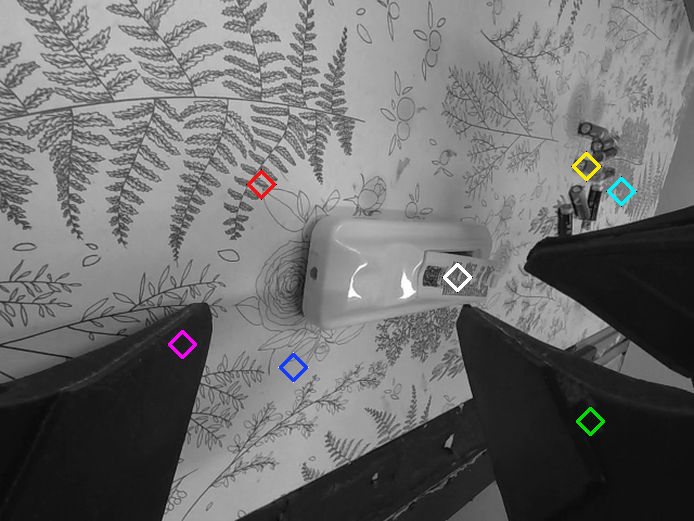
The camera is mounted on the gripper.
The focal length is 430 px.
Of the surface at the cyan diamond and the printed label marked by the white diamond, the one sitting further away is the surface at the cyan diamond.
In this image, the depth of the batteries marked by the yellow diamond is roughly 362 mm.
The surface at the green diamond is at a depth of 72 mm.
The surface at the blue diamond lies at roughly 196 mm from the camera.
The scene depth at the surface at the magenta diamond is 125 mm.
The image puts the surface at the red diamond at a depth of 160 mm.
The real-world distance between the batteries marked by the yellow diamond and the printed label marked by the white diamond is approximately 228 mm.
